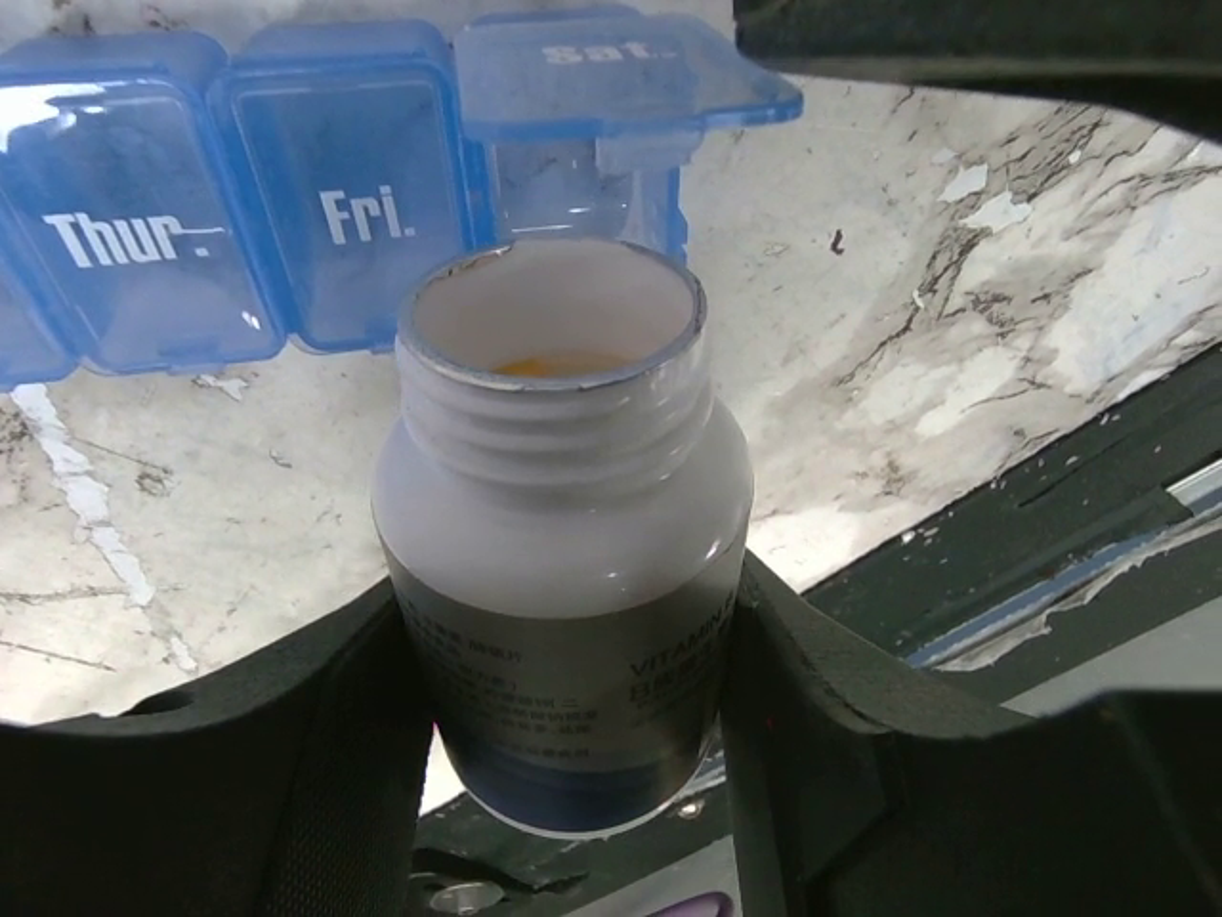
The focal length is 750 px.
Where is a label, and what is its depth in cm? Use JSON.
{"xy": [575, 721], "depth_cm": 9.6}
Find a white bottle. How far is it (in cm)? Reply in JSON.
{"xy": [562, 514], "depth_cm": 8.2}
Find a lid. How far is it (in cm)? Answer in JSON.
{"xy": [111, 170], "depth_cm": 8.7}
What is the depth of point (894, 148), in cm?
12.6
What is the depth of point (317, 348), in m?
0.109
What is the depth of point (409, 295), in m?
0.086
